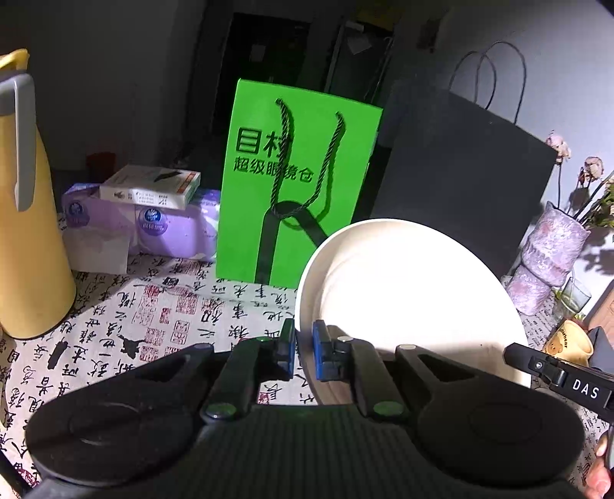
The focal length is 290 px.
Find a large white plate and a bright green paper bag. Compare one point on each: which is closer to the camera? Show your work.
Large white plate: pixel (391, 283), depth ~ 21.7 cm
Bright green paper bag: pixel (278, 212), depth ~ 36.2 cm
Comparison: 21.7 < 36.2
Closer: large white plate
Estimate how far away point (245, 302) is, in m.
0.37
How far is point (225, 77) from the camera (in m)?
3.26
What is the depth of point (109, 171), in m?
2.04
